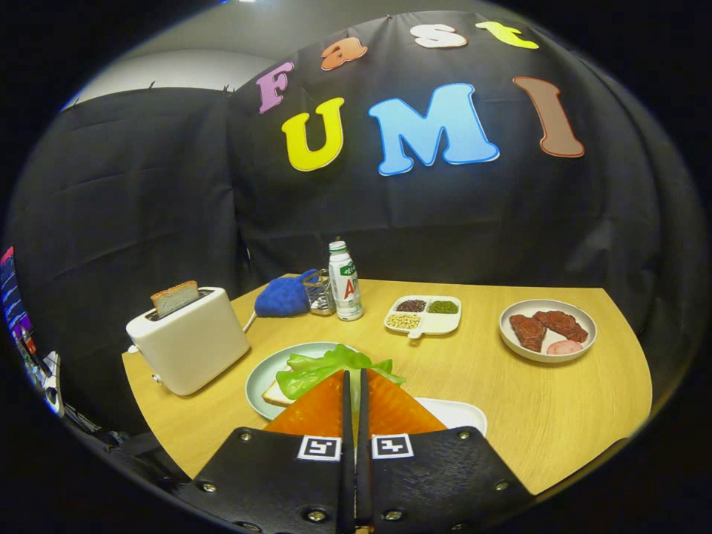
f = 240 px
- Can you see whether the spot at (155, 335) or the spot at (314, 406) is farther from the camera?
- The spot at (155, 335).
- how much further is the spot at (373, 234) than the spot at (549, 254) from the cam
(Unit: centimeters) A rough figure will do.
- 26 cm.
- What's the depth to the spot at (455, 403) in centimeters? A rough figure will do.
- 25 cm.
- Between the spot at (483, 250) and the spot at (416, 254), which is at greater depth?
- The spot at (416, 254).
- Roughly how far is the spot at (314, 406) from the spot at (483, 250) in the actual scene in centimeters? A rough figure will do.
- 63 cm.
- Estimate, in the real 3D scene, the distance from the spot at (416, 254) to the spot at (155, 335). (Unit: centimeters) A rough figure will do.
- 68 cm.
